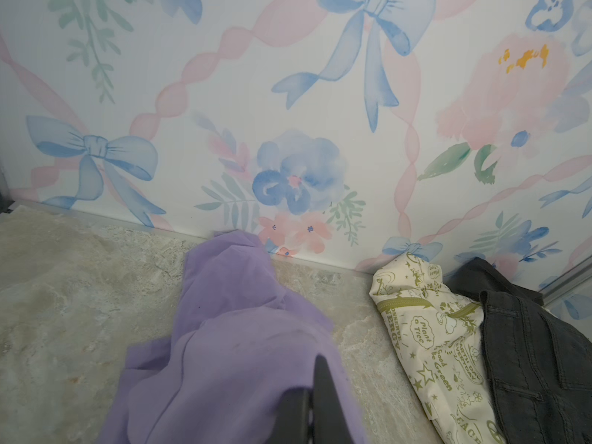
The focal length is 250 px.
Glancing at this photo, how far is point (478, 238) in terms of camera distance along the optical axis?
527 millimetres

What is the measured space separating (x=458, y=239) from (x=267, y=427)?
57.4 cm

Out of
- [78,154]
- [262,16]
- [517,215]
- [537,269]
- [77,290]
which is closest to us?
[262,16]

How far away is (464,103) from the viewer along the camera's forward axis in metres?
0.35

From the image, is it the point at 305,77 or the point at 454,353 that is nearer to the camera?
the point at 305,77

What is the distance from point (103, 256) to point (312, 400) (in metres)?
0.38

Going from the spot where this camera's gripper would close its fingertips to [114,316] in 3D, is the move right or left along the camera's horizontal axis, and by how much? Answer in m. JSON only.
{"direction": "left", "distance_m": 0.214}

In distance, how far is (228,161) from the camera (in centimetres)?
37.5

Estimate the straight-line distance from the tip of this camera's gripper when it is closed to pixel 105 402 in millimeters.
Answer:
261

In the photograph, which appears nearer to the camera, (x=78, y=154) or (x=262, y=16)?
(x=262, y=16)

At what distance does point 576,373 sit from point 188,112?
28.52 inches

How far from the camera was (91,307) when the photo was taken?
297 millimetres

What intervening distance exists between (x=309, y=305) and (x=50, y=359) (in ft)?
0.99

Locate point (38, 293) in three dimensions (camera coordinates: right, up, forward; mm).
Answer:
(-283, -74, 288)

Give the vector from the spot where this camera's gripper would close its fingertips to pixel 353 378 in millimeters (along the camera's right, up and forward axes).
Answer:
(78, -156, 252)

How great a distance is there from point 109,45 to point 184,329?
1.010 feet

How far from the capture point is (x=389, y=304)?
42.3 cm

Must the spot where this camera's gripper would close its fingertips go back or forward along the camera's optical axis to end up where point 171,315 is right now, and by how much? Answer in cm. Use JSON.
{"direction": "forward", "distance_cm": 22.9}

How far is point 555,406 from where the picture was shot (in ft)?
1.14

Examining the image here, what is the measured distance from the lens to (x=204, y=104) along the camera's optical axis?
327 millimetres

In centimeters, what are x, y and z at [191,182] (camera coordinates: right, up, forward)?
(-15.8, 5.5, 38.9)

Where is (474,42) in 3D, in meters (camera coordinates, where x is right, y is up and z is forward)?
(0.230, 0.215, 0.311)

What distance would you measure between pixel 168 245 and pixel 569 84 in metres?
0.64

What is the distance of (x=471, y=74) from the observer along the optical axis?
332 millimetres

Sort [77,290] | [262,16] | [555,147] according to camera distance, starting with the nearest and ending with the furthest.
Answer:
1. [262,16]
2. [77,290]
3. [555,147]

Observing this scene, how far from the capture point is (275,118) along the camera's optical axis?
0.34 metres

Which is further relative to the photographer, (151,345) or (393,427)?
(393,427)
